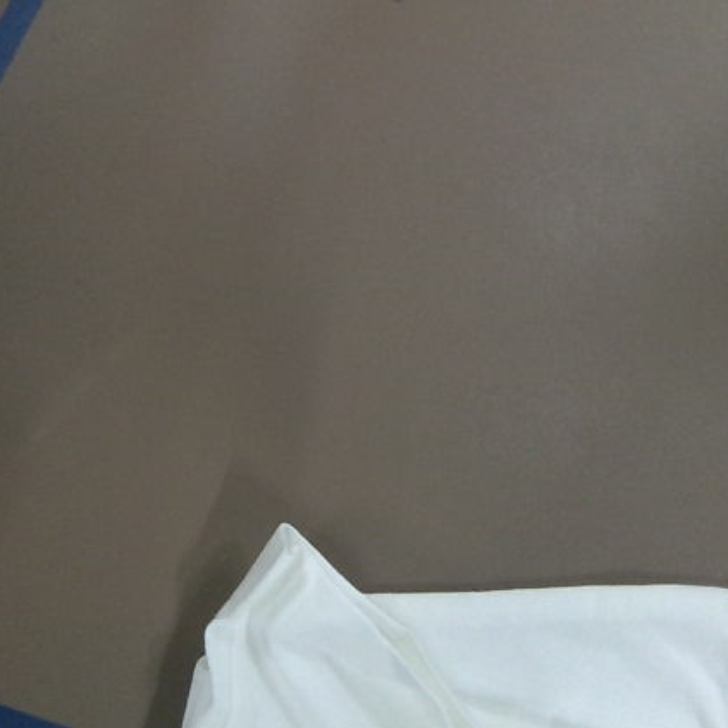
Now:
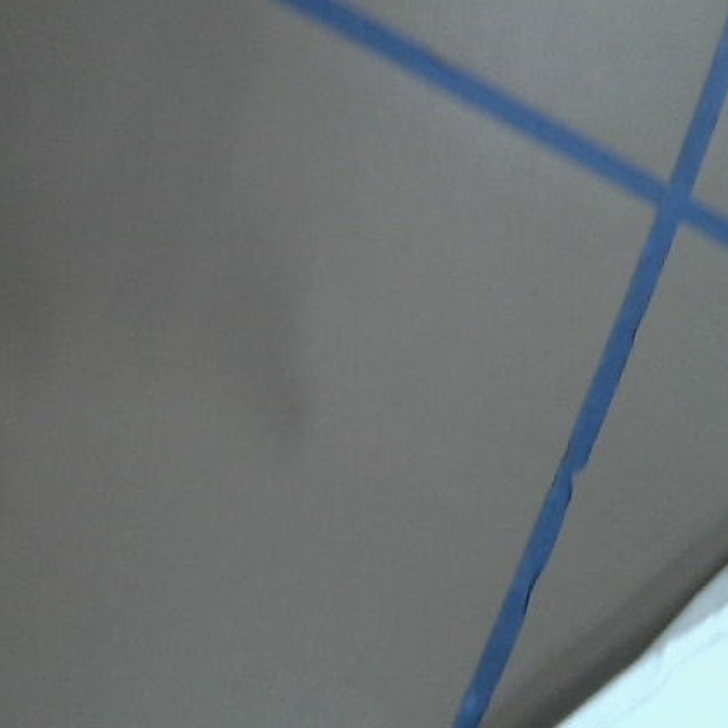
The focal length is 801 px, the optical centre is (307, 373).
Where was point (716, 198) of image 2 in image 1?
out of view
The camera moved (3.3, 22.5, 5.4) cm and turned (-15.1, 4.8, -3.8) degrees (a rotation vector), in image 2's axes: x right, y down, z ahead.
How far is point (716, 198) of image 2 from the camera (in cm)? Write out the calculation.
Match in image 1: out of view, so can't triangulate
Estimated depth ≈ 27.2 cm
